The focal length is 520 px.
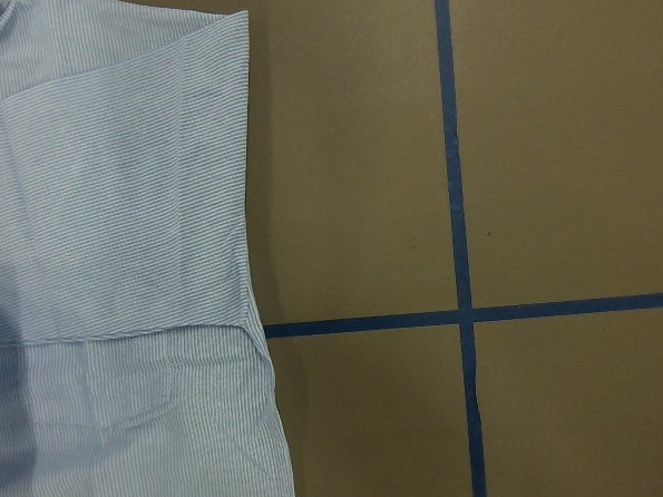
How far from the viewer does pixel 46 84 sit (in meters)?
0.374

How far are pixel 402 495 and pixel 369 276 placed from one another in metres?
0.158

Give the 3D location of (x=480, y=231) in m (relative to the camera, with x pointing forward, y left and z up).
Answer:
(0.366, -0.106, 0.012)

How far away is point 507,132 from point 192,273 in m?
0.246

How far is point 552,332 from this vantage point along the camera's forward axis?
0.365 meters

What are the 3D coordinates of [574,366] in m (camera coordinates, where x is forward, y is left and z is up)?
(0.364, -0.171, -0.083)

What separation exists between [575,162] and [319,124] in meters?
0.183

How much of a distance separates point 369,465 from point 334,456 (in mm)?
26

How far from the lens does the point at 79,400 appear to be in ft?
1.241

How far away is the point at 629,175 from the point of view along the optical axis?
0.361 m

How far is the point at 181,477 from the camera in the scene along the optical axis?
0.376 m

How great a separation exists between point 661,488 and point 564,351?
0.387ft

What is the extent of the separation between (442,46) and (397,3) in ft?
0.147

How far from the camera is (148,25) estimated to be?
37.5 cm

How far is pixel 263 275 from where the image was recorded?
1.226 feet

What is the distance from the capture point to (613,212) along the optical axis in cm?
36.2

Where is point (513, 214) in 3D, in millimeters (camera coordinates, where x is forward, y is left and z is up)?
(365, -129, 24)

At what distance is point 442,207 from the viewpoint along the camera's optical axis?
367mm
